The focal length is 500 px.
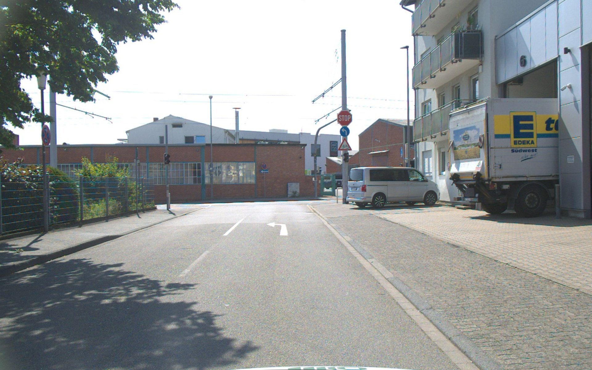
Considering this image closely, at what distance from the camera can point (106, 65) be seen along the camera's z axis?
1229cm

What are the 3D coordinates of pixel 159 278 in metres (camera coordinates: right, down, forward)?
(-2.23, 1.46, 7.87)

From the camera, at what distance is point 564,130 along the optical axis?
15307mm

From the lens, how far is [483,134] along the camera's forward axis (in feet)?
51.5

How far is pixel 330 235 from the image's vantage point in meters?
14.1

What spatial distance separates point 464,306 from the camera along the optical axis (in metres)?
5.89

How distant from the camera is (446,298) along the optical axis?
20.5 ft

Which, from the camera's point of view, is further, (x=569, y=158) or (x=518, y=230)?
(x=569, y=158)

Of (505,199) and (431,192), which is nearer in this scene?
(505,199)

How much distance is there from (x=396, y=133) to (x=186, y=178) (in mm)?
28105

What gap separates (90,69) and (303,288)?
8.05 meters

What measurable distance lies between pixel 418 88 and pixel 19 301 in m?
23.6

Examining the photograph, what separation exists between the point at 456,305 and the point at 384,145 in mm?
60717

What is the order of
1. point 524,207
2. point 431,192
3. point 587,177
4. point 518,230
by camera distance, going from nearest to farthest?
point 518,230 → point 587,177 → point 524,207 → point 431,192

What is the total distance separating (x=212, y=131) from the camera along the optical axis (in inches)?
2496

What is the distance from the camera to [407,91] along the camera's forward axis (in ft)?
101

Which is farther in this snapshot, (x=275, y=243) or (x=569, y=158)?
(x=569, y=158)

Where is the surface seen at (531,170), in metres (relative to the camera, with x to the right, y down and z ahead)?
(7.29, -0.35, 15.73)

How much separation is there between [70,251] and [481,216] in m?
12.7

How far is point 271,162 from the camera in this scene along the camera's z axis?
49236mm

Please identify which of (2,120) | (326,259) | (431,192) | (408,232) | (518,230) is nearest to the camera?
(326,259)

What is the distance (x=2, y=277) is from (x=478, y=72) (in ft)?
63.0

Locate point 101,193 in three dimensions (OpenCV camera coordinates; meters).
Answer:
(-8.92, 0.50, 22.25)
